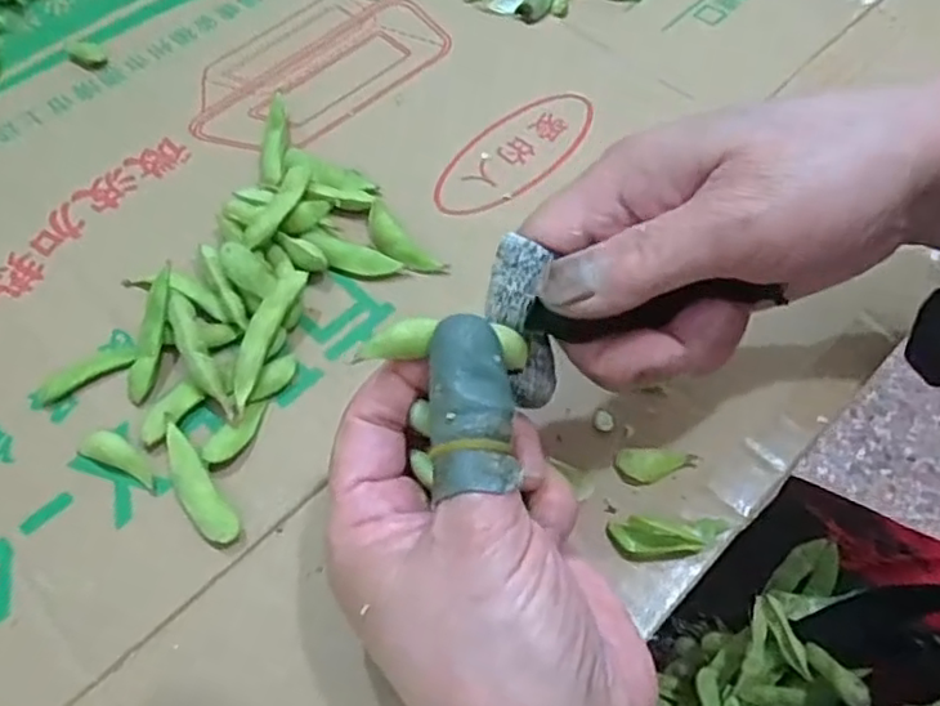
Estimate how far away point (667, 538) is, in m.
0.256
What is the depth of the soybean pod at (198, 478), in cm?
27.3
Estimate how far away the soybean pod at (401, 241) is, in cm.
32.5
